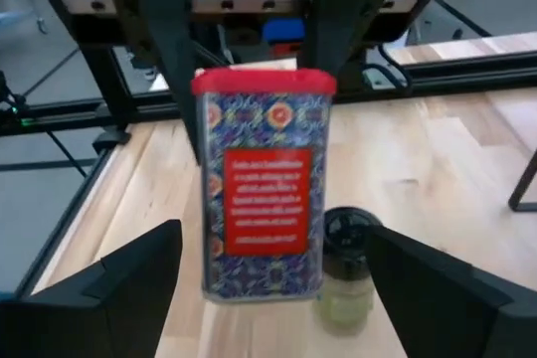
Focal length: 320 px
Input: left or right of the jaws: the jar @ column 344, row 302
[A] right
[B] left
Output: A
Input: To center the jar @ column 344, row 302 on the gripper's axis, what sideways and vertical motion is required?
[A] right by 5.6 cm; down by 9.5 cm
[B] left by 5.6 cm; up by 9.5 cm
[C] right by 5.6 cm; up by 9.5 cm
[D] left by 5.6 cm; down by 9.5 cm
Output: A
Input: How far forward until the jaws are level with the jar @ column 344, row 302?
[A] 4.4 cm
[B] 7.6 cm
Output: B
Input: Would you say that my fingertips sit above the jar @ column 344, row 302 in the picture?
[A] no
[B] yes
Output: B
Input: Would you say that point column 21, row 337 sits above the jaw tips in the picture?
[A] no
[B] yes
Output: A
